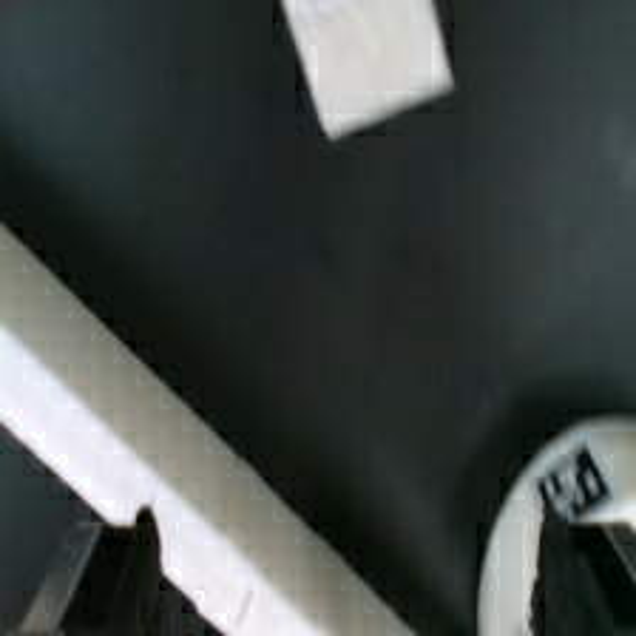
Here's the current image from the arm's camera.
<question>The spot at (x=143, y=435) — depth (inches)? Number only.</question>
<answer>7</answer>
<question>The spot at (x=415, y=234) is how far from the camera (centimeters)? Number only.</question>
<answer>17</answer>
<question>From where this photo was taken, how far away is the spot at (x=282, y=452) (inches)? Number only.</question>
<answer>7</answer>
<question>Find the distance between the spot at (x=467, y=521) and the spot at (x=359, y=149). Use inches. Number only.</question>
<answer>4</answer>
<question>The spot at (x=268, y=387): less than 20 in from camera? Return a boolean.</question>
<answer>true</answer>
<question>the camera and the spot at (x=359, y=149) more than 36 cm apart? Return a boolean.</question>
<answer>false</answer>
